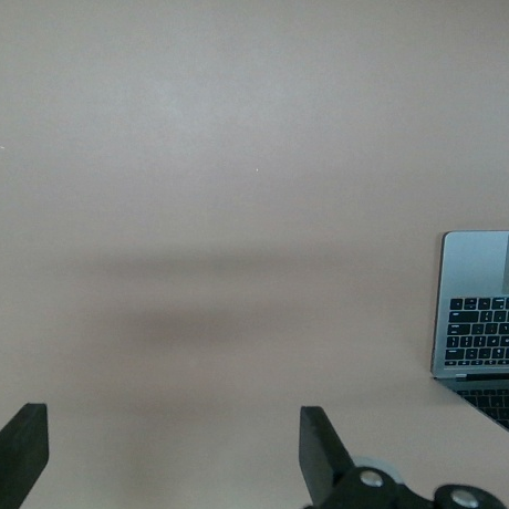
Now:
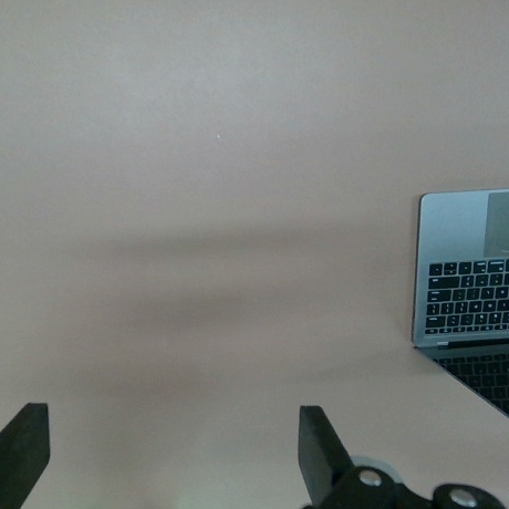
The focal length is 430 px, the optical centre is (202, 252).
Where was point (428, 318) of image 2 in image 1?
[448, 350]
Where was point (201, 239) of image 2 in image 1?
[235, 265]
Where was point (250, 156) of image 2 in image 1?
[286, 189]
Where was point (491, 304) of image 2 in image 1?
[508, 340]
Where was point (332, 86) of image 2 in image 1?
[366, 128]
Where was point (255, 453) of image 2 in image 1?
[274, 475]
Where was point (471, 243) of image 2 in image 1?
[491, 281]
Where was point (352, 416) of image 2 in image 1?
[370, 443]
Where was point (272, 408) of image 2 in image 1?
[293, 432]
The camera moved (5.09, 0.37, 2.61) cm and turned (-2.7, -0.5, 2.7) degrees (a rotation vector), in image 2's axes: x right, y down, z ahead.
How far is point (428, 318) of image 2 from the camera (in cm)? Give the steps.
Match in image 1: (448, 350)
Lens distortion: small
Without the rotation = (448, 350) rotated by (2.7, 0.5, -2.7) degrees = (455, 318)
Disparity in x = 455 - 428 = 27 px
Pixels from centre = 455 - 202 = 253 px
Depth = (focal length · move right - pixels from centre · move ahead) / disparity = (430 · 5.09 - 253 · 2.61) / 27 = (2188.7 - 660.33) / 27 = 1528.37 / 27 = 56.6 cm
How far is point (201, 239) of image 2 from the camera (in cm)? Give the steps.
Match in image 1: (235, 265)
Lens distortion: small
Without the rotation = (235, 265) rotated by (2.7, 0.5, -2.7) degrees = (239, 243)
Disparity in x = 239 - 201 = 38 px
Pixels from centre = 239 - 202 = 37 px
Depth = (focal length · move right - pixels from centre · move ahead) / disparity = (430 · 5.09 - 37 · 2.61) / 38 = (2188.7 - 96.57) / 38 = 2092.13 / 38 = 55.1 cm
